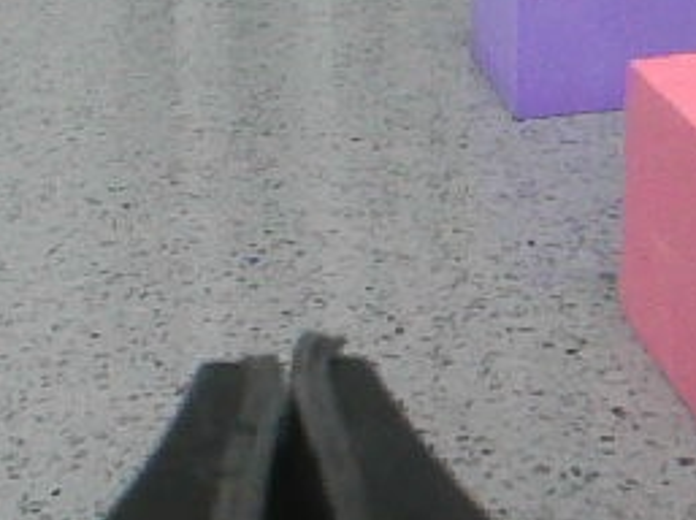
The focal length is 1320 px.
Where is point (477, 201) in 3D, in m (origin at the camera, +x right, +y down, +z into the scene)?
(0.034, -0.015, 0.350)

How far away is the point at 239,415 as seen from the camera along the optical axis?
0.106 meters

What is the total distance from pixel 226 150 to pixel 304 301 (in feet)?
0.302

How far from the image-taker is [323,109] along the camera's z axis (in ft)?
1.352

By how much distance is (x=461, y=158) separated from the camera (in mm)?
375

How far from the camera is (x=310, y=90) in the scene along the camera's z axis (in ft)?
1.399

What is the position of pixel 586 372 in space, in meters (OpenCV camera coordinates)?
(0.049, 0.023, 0.278)

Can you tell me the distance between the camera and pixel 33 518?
24.5 centimetres

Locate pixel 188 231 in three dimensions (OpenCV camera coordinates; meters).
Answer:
(-0.041, -0.007, 0.343)

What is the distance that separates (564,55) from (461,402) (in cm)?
15.2

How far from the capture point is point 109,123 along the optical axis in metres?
0.410

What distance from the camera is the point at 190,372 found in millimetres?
285

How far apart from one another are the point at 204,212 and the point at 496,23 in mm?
117

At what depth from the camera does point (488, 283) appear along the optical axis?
31.2cm

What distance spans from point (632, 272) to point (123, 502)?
0.211 m

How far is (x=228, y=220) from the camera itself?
34.6 cm

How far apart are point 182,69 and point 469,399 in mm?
218
